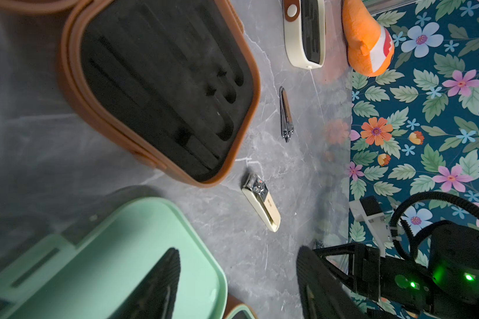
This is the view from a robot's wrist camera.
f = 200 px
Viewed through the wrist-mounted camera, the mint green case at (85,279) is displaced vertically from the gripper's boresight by 0.4 cm down.
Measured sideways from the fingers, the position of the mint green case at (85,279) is 7.3 cm to the left.
